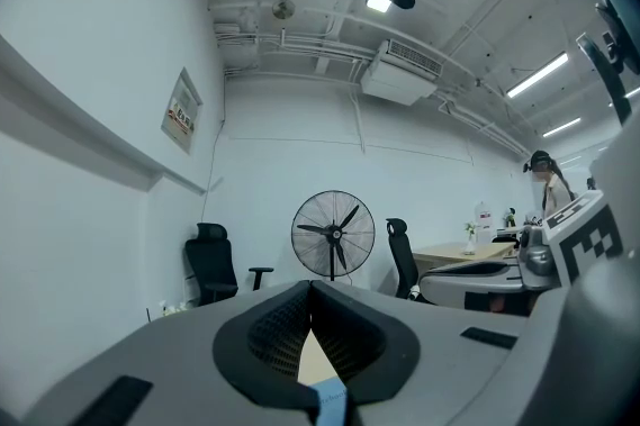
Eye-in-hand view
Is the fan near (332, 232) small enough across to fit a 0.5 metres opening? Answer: No.
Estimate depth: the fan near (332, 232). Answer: Maybe 1.51 metres.
